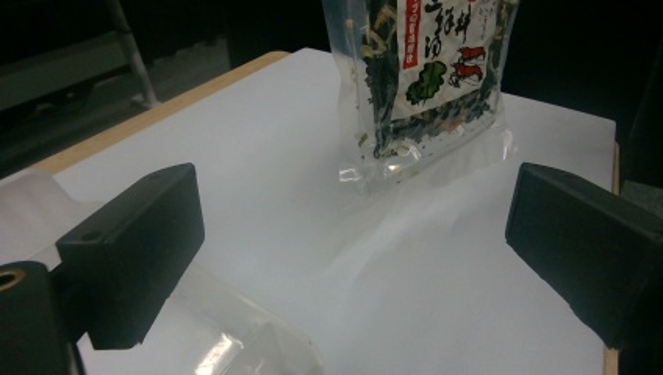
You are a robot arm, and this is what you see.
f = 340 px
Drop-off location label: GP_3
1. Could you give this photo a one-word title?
Packaging
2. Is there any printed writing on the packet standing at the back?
Yes, there is printed writing.
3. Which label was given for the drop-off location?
The drop-off location label is GP_3.
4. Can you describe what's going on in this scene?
Two dark gripper jaws reach in from the left and right over a white surface with a wooden edge. A clear packet with dark, flaky contents and a printed label stands towards the back, and some clear plastic lies at the lower left. The surroundings beyond the table are dark.
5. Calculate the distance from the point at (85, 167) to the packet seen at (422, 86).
14.1 inches
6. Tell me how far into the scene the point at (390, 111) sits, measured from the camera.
9.4 inches
